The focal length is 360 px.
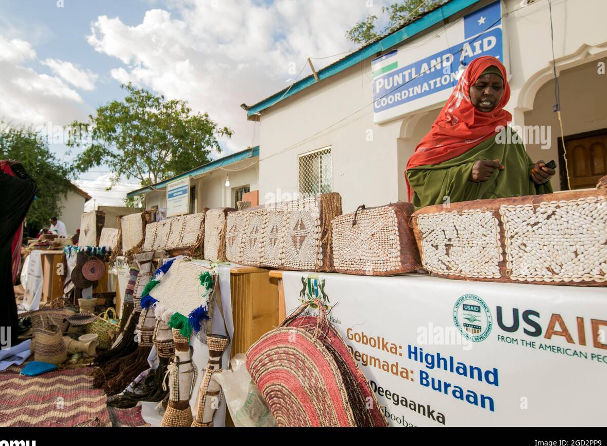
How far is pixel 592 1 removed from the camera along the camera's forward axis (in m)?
3.87

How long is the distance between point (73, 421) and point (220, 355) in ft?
4.58

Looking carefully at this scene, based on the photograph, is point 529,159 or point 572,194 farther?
point 529,159

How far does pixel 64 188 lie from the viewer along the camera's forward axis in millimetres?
22429

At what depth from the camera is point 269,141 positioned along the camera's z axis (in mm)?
8702

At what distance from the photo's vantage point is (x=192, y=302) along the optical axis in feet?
8.35

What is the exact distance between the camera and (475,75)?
6.62 ft

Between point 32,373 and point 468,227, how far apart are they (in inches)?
168

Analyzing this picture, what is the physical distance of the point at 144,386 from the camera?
3.05m

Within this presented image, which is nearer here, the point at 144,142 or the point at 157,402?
the point at 157,402

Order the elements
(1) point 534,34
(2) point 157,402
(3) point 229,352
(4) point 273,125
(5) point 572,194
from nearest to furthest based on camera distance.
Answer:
(5) point 572,194 → (3) point 229,352 → (2) point 157,402 → (1) point 534,34 → (4) point 273,125

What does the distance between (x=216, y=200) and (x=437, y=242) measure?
42.6 feet

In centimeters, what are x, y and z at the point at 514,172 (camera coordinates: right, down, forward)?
(104, -25, 181)

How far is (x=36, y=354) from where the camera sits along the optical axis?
387 cm

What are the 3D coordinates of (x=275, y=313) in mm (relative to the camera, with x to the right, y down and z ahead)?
(-188, 600, 2388)

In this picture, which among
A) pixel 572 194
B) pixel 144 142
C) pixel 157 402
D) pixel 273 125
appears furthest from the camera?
pixel 144 142

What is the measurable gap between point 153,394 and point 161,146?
59.2ft

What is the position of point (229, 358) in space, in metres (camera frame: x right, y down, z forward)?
(-0.49, 0.89, 2.37)

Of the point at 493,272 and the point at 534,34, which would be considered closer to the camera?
the point at 493,272

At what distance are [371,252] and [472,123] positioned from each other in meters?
0.93

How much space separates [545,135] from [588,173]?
814mm

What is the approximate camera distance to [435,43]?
521 cm

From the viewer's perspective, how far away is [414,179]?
2.05 m
